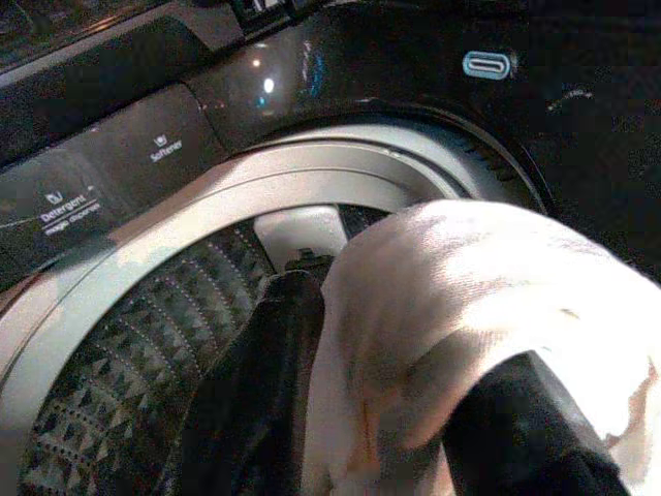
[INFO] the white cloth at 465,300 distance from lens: 0.064 m
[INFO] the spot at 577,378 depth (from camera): 0.067 m
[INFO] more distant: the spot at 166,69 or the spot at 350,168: The spot at 350,168
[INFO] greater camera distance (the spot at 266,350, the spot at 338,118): The spot at 338,118
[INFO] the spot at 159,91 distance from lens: 0.295 m
